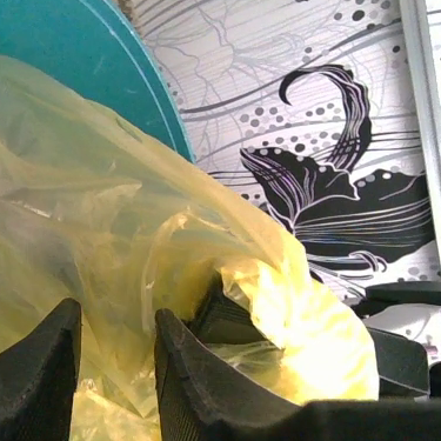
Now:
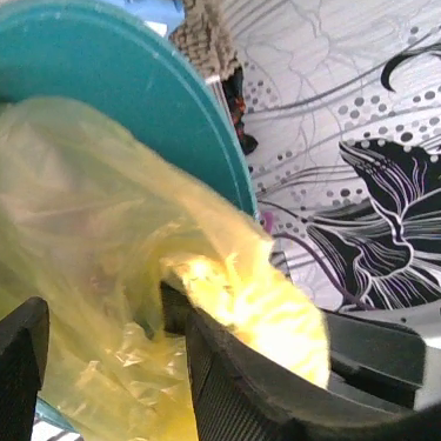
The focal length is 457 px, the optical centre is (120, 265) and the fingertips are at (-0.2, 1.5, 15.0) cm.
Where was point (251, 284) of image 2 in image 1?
[303, 293]
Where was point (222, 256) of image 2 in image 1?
[276, 262]
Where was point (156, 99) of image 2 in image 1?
[106, 81]
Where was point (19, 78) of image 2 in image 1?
out of view
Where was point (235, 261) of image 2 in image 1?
[289, 268]
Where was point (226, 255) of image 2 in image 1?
[280, 261]
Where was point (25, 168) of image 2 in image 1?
out of view
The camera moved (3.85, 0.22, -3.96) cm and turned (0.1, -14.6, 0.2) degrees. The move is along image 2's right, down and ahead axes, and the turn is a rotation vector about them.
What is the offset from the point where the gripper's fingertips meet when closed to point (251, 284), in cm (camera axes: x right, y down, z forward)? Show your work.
Same point in image 1: (303, 293)
Lens distortion: small
Without the rotation = (303, 293) rotated by (-0.1, 14.6, -0.2) degrees = (457, 297)
Shift in x = 457 - 251 = 206 px
Pixels from centre = 457 - 120 = 337 px
Depth = (focal length · move right - pixels from centre · move ahead) / shift = (457 · 3.85 - 337 · (-3.96)) / 206 = (1759.45 - (-1334.52)) / 206 = 3093.97 / 206 = 15.0 cm
Right of the camera = (x - centre x) · depth / focal length = (251 - 120) · 15.0 / 457 = 4.3 cm
Down from the camera = (y - centre y) · depth / focal length = (284 - 265) · 15.0 / 457 = 0.6 cm
Offset = (right, down, depth) - fingertips = (4.3, 0.6, 15.0) - (-0.2, 1.5, 15.0) = (4.5, -0.9, 0.0) cm
Between the fingers? maybe
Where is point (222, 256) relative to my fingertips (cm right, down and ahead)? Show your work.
Same point in image 1: (276, 262)
Lens distortion: small
Without the rotation = (276, 262) rotated by (-0.1, 14.6, -0.2) degrees = (422, 262)
Shift in x = 422 - 222 = 200 px
Pixels from centre = 422 - 120 = 302 px
Depth = (focal length · move right - pixels from centre · move ahead) / shift = (457 · 3.85 - 302 · (-3.96)) / 200 = (1759.45 - (-1195.92)) / 200 = 2955.37 / 200 = 14.8 cm
Right of the camera = (x - centre x) · depth / focal length = (222 - 120) · 14.8 / 457 = 3.3 cm
Down from the camera = (y - centre y) · depth / focal length = (256 - 265) · 14.8 / 457 = -0.3 cm
Offset = (right, down, depth) - fingertips = (3.3, -0.3, 14.8) - (-0.2, 1.5, 15.0) = (3.5, -1.8, -0.2) cm
Between the fingers? maybe
